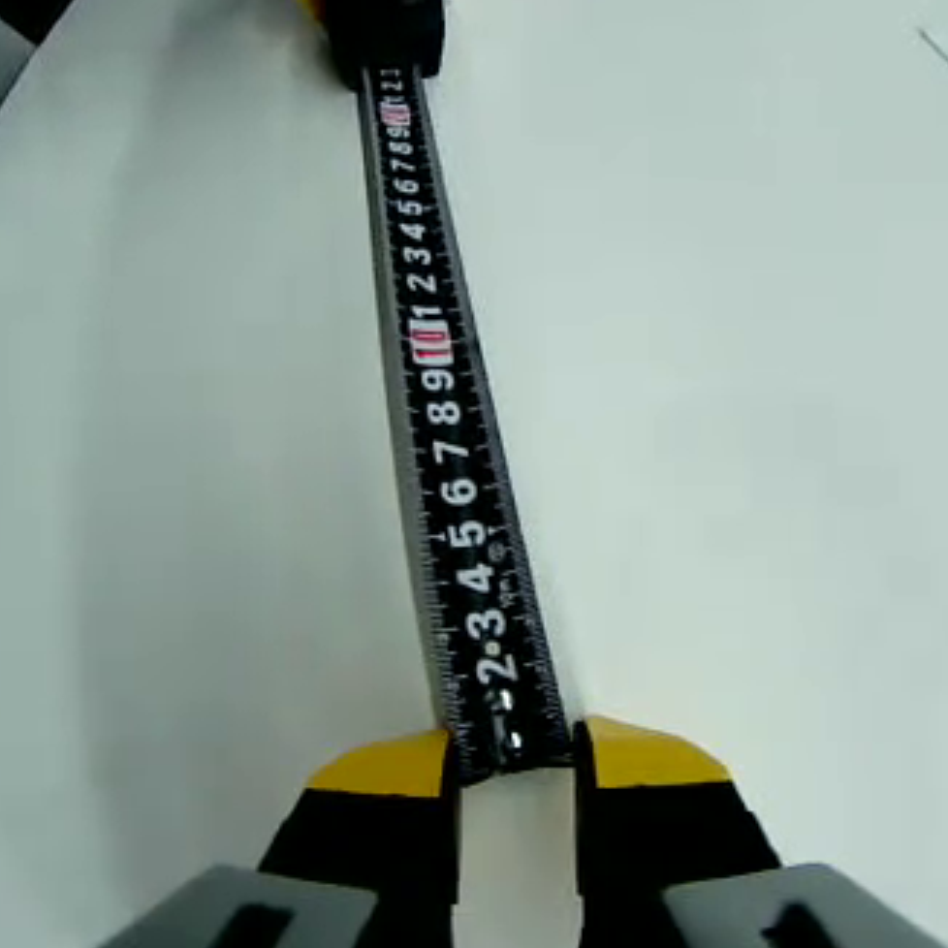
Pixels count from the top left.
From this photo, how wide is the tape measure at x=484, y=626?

Roughly 2.3 cm.

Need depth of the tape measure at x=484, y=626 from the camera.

Roughly 11.8 cm.

